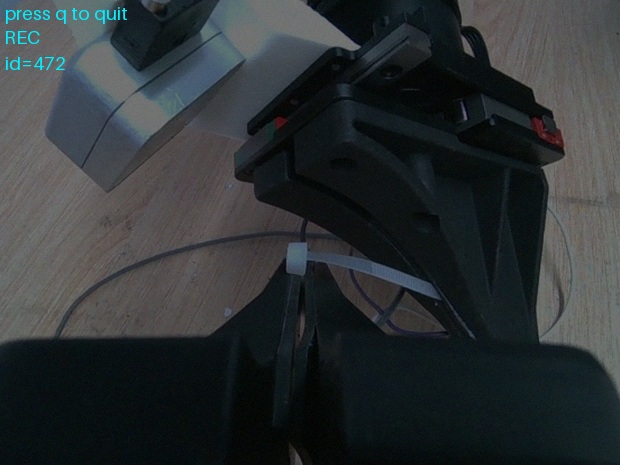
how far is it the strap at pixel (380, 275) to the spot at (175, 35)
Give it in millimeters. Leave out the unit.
93
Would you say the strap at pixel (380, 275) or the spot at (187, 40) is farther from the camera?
strap at pixel (380, 275)
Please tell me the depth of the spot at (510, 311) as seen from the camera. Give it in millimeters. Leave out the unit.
155
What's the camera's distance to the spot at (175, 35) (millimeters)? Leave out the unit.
91
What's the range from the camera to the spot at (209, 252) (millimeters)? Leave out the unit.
271
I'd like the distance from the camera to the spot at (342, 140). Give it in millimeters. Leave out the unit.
110
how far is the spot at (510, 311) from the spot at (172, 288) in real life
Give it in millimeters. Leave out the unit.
186
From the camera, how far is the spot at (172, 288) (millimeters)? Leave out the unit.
261
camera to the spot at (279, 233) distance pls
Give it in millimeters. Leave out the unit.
266
